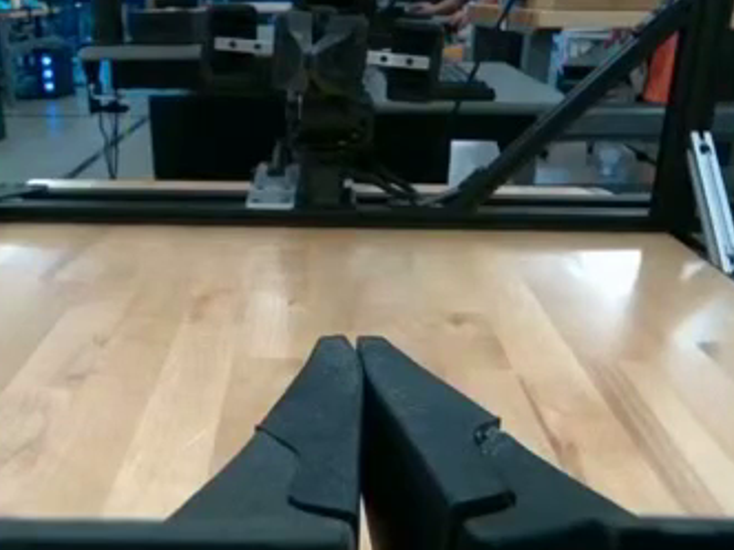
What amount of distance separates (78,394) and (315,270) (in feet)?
0.854

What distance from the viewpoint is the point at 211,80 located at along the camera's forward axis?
1.856ft

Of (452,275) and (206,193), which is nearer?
(452,275)

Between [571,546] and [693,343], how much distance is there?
539mm

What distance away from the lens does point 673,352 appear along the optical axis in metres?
0.523

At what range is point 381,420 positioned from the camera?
0.085 metres

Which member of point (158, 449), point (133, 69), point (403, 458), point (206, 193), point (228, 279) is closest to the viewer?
point (403, 458)

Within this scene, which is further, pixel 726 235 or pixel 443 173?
pixel 443 173

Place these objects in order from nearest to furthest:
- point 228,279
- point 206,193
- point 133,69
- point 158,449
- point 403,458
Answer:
point 403,458
point 158,449
point 228,279
point 206,193
point 133,69

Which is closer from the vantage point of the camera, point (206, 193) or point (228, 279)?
point (228, 279)

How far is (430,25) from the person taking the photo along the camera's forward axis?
1.844 feet

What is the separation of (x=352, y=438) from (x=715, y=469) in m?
0.380

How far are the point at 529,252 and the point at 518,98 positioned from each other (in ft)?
1.843

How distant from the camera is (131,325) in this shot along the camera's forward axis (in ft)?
1.701

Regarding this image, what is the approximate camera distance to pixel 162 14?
111.8cm

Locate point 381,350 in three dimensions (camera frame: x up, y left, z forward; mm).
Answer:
(-11, -2, 102)

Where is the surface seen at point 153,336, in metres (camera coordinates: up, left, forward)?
(-0.045, 0.155, 0.505)

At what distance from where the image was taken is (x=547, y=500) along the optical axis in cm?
6.3

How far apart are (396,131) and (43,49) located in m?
4.905

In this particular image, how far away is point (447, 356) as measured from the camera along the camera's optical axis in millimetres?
499

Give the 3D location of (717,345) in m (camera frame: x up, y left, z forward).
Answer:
(-0.050, -0.246, 0.534)

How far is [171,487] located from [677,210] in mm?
611

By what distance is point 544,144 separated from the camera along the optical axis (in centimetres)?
75.7
